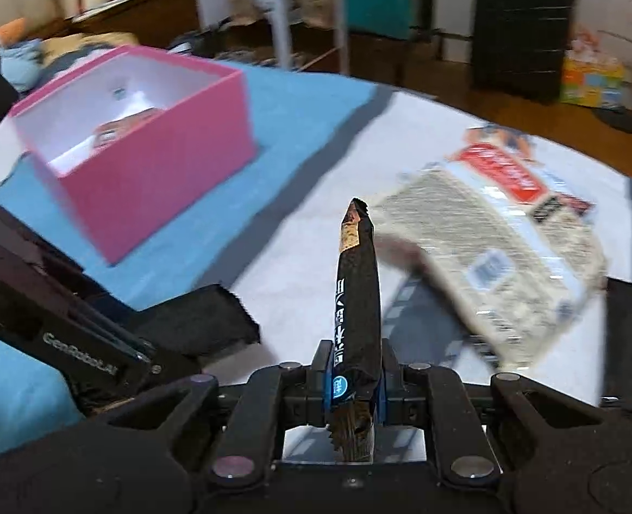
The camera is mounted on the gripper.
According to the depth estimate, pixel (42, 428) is 24 cm from the camera.
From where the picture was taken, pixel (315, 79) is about 55 cm away.
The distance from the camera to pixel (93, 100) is 50 cm.
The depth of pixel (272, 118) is 49 cm.
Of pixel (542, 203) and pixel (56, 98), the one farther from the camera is pixel (56, 98).
